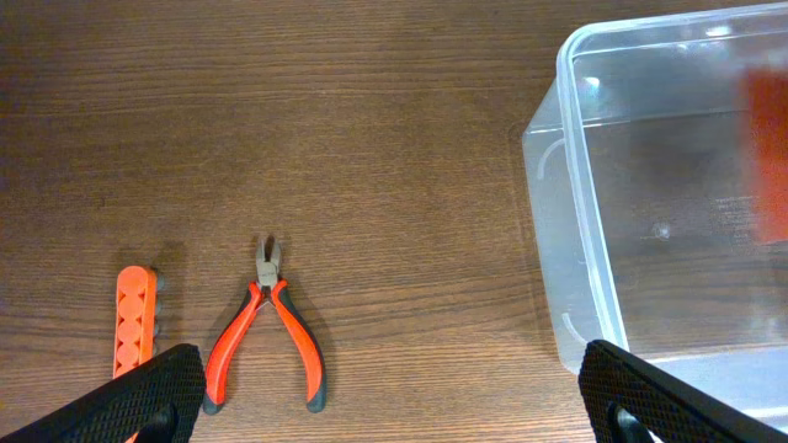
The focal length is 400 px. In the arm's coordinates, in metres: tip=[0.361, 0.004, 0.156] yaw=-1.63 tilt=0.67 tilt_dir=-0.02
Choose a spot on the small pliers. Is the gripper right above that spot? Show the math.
Small pliers: at (269, 284)
Going straight down, the gripper lands at: (400, 329)
Offset right in the image ≈ -0.085 m
Offset up in the image ≈ 0.027 m
Image right, in the arm's axes = (cos(yaw), sin(yaw)) = (cos(-1.63), sin(-1.63)) = (-0.059, -0.998)
Image up, in the arm's axes = (-sin(yaw), cos(yaw)) = (0.998, -0.059)
Move = offset right × image right + offset up × image up = -0.085 × (-0.059, -0.998) + 0.027 × (0.998, -0.059) = (0.032, 0.083) m
Goal = tip + move = (0.361, 0.004) + (0.032, 0.083) = (0.393, 0.087) m
Distance to move = √(0.032² + 0.083²) = 0.089 m
Lined up (within 0.02 m)? 0.089 ≥ 0.02, so no
